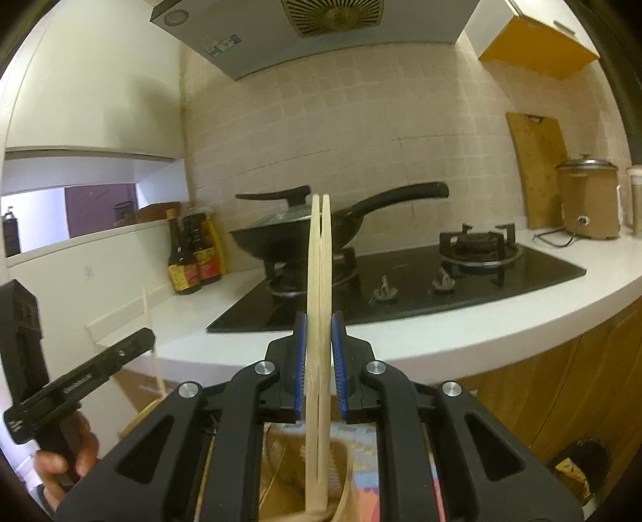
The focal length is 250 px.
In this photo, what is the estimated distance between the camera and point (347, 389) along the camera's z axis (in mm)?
74

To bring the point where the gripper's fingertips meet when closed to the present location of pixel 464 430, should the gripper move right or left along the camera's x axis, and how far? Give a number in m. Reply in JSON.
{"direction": "right", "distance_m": 0.040}

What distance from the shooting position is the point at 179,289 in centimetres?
69.2

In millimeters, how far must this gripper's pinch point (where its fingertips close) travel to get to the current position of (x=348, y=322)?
232

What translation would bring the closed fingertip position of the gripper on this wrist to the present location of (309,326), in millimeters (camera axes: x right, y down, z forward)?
(-6, -2, -1)

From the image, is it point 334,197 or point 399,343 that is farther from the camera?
point 334,197

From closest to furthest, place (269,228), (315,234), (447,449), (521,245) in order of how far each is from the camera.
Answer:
1. (447,449)
2. (315,234)
3. (269,228)
4. (521,245)

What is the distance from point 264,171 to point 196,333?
0.621 m

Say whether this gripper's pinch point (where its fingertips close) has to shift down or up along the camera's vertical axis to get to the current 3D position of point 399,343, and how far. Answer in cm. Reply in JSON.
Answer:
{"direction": "down", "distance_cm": 6.3}

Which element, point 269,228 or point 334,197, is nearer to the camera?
point 269,228

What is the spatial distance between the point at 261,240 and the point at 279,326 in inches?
6.88

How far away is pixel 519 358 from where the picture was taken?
0.227 meters

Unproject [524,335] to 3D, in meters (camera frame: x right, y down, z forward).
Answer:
(0.255, 0.092, 0.218)

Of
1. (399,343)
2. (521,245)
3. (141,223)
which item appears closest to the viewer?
(399,343)

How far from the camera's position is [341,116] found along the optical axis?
0.738 metres

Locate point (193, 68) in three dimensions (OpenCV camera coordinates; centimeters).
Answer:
(-57.7, -88.3, 75.5)

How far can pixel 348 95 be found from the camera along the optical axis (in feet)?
2.345

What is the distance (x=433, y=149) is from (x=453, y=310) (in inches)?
24.80

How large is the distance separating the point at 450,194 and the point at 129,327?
104.8 centimetres

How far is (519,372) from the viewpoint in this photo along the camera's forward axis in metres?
0.248

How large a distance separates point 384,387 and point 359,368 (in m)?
0.015

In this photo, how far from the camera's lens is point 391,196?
0.368m

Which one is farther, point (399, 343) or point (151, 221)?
point (151, 221)

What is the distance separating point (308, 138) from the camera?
77.5 cm

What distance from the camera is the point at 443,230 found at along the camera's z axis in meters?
0.772

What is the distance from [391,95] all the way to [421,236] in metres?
0.510

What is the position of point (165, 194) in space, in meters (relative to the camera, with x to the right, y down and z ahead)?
(-0.664, -0.288, 0.888)
